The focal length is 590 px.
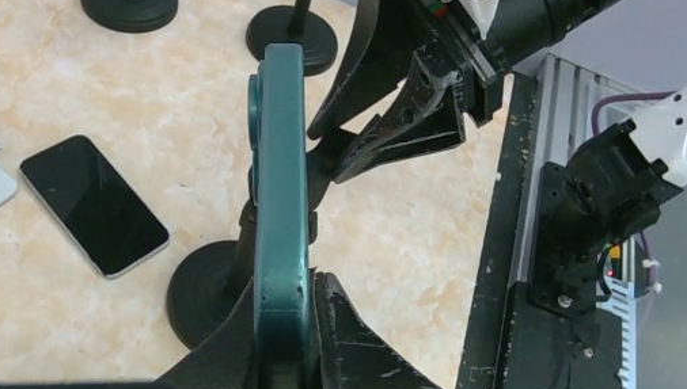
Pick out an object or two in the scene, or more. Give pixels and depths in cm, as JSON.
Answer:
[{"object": "phone", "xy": [281, 186], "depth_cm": 9.5}]

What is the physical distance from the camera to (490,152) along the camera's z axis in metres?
0.713

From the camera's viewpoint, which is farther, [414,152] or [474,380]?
[474,380]

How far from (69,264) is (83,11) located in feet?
1.090

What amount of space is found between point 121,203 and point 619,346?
498mm

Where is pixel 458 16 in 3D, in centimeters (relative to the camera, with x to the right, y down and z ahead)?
(5.0, -7.8, 26.6)

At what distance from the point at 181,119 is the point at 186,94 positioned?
0.126 ft

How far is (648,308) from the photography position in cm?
63.3

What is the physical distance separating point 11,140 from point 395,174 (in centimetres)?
39.1

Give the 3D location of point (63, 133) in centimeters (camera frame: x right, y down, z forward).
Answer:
(-27.7, -6.0, 55.8)

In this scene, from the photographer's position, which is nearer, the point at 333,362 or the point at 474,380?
the point at 333,362

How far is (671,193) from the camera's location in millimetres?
537

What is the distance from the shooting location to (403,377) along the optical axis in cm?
8.4

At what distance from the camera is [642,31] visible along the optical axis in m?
0.795

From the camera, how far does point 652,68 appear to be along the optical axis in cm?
82.8

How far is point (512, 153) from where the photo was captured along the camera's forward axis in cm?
73.0

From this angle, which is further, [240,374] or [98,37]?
[98,37]

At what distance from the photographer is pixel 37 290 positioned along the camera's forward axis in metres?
0.463
